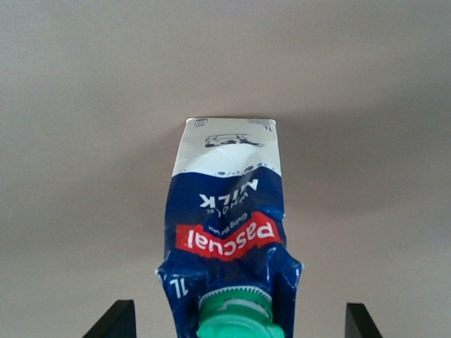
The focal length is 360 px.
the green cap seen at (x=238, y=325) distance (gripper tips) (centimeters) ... 2.6
